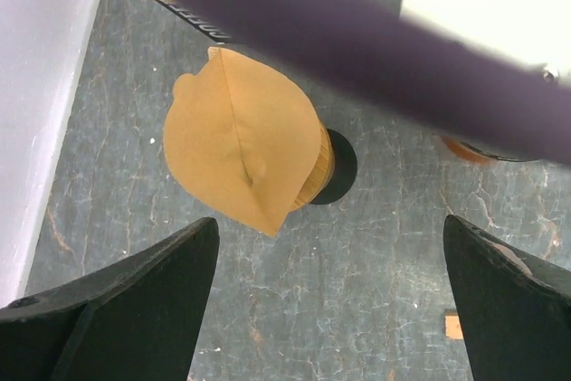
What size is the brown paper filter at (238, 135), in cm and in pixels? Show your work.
Actual size ~ 10.2 cm
Edges: (180, 77), (301, 198)
Apparent size = sqrt((301 - 180)**2 + (198 - 77)**2) = 171 px
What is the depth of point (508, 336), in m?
0.094
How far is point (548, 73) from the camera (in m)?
0.083
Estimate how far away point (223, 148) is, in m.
0.295
